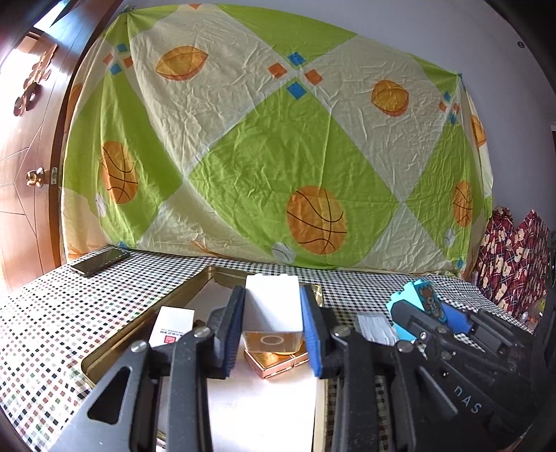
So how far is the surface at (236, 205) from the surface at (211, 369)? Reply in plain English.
About 432 millimeters.

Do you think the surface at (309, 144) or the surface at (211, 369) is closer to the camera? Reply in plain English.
That would be the surface at (211, 369).

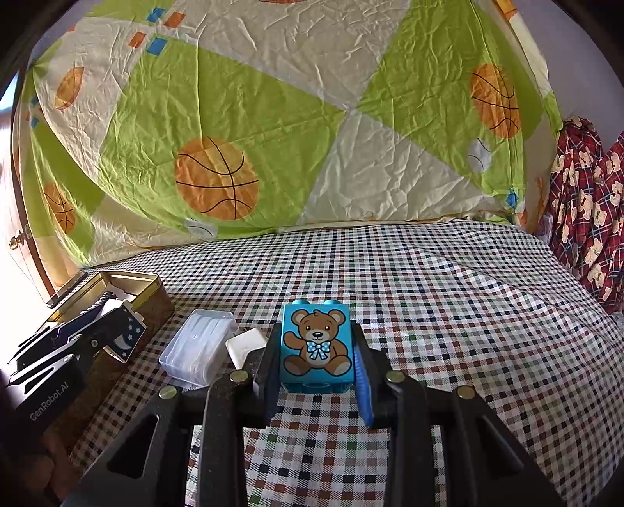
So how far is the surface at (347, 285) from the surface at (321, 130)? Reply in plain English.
About 245 millimeters.

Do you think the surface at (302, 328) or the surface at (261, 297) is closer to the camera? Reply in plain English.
That would be the surface at (302, 328).

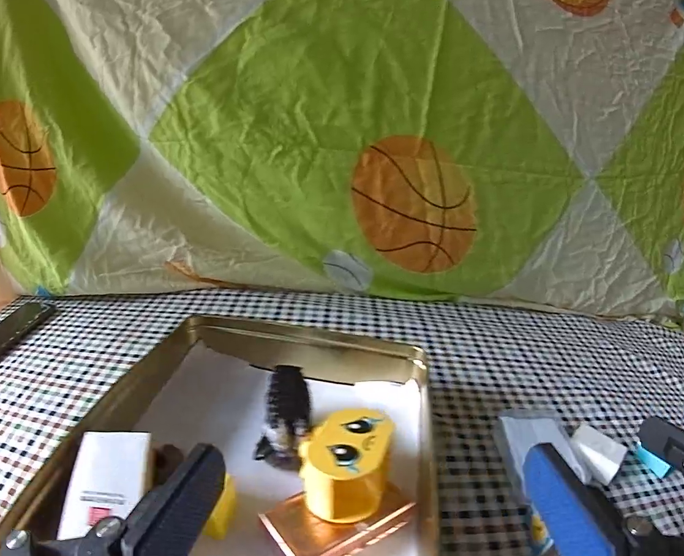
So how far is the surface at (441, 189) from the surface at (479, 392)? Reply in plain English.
About 229 millimeters.

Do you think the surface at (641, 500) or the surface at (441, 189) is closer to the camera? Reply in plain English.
That would be the surface at (641, 500).

